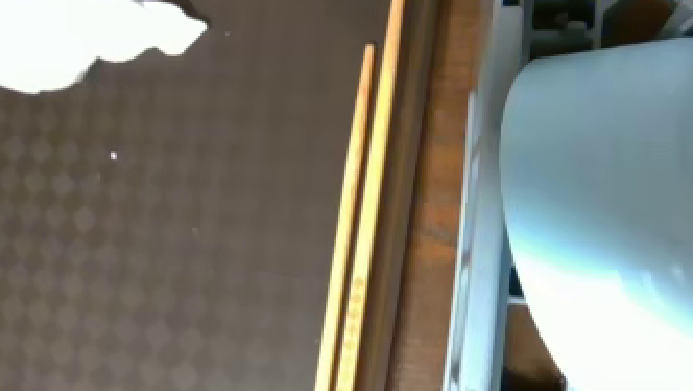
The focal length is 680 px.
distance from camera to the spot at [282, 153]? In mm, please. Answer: 334 mm.
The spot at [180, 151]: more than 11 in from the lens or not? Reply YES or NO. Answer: YES.
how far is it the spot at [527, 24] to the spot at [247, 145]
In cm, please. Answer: 15.1 cm.
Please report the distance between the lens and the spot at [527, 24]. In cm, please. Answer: 23.5 cm.
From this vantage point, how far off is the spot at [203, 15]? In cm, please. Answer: 35.6 cm.
